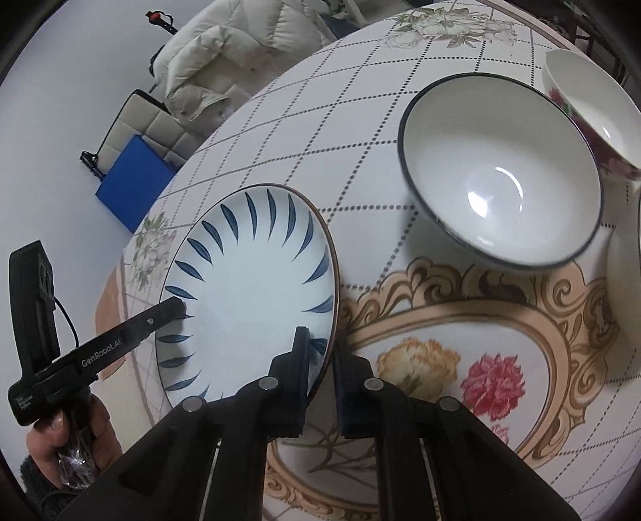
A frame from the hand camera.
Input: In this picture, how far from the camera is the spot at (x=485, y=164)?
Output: 13 centimeters
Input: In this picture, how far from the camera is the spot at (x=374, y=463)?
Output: 14 centimeters
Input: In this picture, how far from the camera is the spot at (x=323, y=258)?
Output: 13 centimeters
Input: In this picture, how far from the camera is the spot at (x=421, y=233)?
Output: 14 centimeters
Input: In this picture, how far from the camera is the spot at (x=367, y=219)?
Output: 16 centimeters
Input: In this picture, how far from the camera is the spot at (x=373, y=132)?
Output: 17 centimeters
